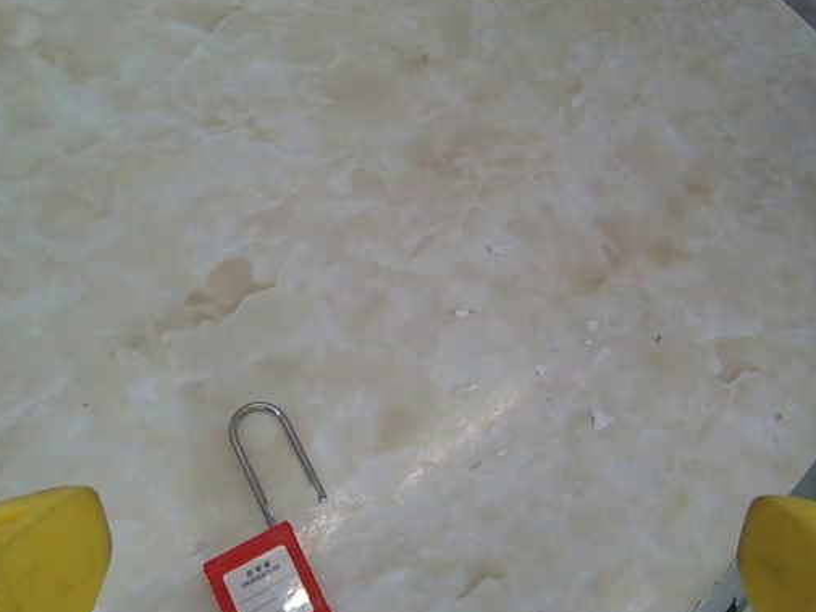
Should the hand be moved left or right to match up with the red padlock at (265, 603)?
Left.

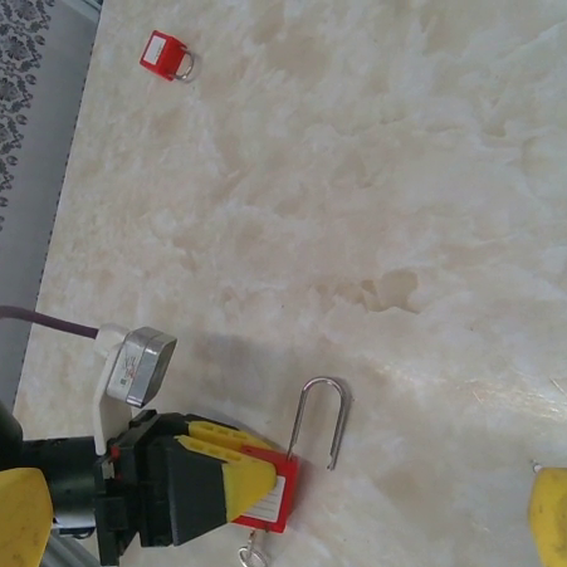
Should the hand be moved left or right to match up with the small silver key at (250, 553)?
Left.

